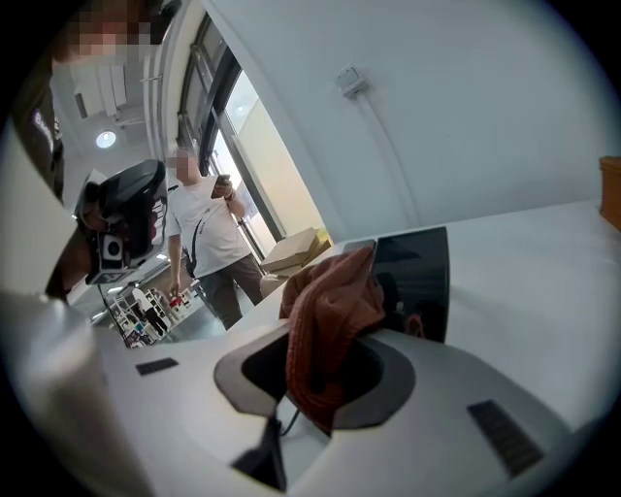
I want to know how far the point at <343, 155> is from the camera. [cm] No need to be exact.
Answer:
46 cm
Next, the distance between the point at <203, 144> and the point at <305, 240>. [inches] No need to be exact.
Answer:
85 in
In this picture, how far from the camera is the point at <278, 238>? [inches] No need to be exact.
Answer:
59 in
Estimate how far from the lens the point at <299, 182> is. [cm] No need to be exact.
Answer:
103 cm
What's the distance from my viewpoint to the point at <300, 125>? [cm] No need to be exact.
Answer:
48 cm
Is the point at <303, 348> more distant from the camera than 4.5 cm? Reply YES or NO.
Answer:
YES
